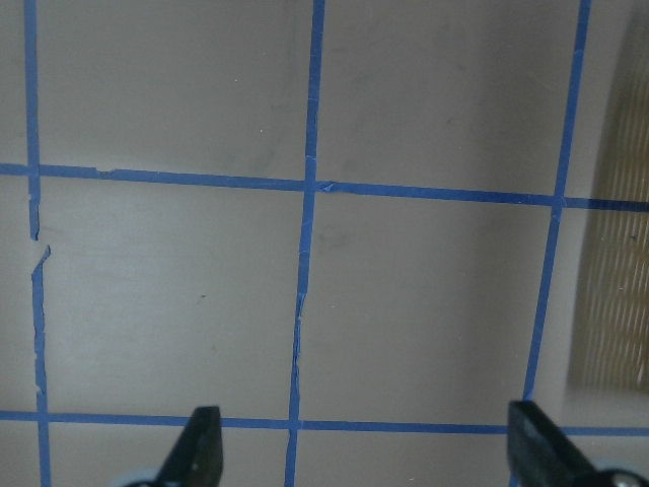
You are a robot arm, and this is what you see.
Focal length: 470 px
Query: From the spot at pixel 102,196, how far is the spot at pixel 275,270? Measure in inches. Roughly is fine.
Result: Estimated: 7in.
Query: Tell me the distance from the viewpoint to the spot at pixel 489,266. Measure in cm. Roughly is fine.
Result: Looks like 46cm.
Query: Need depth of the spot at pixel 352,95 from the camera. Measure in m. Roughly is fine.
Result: Roughly 0.42m from the viewpoint.
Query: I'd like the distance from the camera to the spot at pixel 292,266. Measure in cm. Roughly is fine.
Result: That's 45cm.
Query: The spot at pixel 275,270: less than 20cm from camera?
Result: no
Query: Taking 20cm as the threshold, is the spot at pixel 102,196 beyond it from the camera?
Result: yes
